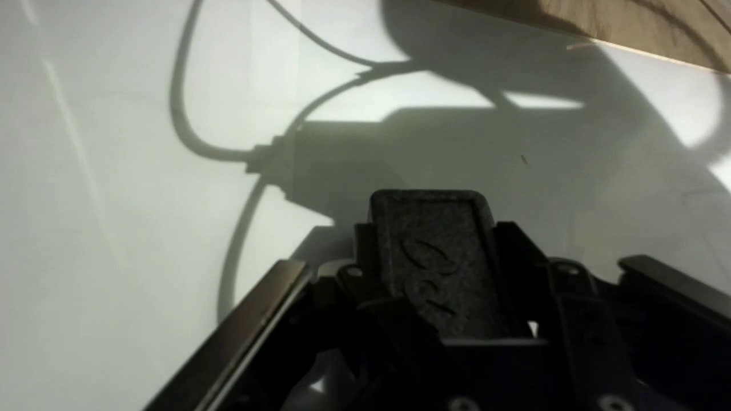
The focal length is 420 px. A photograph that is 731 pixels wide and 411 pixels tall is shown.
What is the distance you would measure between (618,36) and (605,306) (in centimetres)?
55.0

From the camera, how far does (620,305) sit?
0.117 meters

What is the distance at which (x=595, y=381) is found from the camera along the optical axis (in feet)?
0.248

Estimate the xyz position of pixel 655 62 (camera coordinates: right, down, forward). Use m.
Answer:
(0.329, -0.162, 0.474)

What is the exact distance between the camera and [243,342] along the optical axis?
9.2 centimetres

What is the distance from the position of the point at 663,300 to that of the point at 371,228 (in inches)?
3.49

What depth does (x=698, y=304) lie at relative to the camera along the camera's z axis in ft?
0.355

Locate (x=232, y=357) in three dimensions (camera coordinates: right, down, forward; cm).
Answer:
(-2.8, 3.2, 8.7)

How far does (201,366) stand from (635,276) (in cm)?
11.5

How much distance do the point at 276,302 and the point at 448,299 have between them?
0.060 metres

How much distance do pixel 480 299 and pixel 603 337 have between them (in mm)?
51

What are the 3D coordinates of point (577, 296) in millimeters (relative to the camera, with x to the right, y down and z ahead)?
(54, 23, 106)

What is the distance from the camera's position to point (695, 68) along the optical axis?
47.8 centimetres

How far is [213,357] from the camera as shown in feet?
0.289

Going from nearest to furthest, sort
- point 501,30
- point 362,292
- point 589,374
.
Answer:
1. point 589,374
2. point 362,292
3. point 501,30

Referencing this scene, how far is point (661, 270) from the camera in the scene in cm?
12.1

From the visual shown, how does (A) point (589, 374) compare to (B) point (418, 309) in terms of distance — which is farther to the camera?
(B) point (418, 309)

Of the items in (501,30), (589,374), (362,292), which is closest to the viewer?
(589,374)

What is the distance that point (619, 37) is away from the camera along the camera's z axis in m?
0.516

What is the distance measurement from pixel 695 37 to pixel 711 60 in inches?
3.17

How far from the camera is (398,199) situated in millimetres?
167

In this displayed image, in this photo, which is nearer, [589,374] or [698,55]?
[589,374]

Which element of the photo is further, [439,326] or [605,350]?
[439,326]
